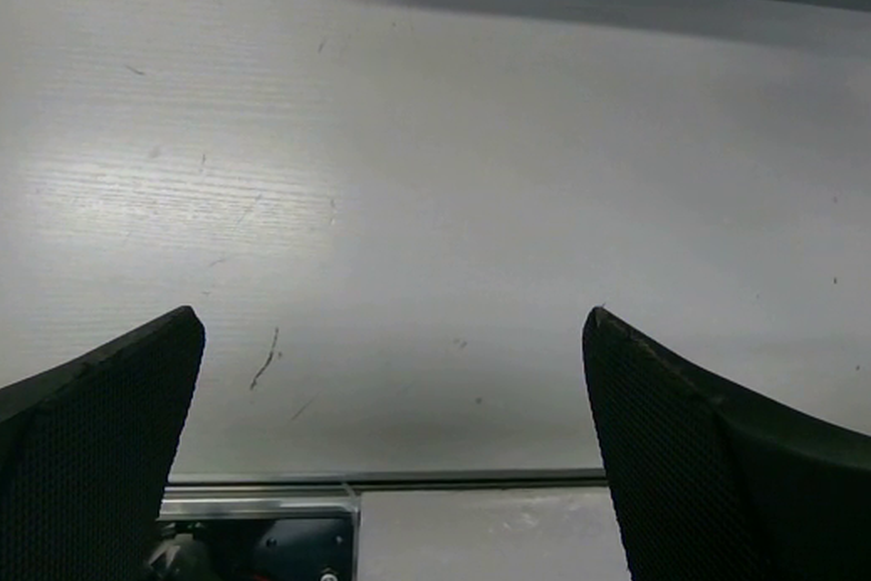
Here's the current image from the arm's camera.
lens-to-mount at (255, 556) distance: 398 millimetres
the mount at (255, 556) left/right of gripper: Left
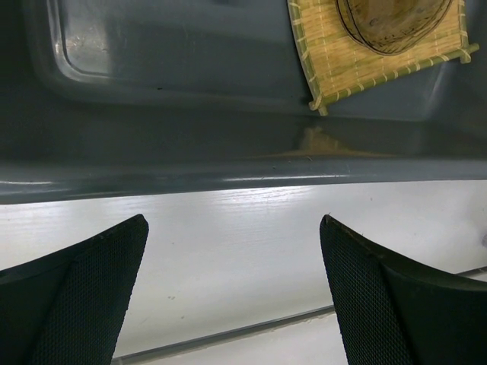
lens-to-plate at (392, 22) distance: 305 millimetres
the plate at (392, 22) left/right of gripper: Right
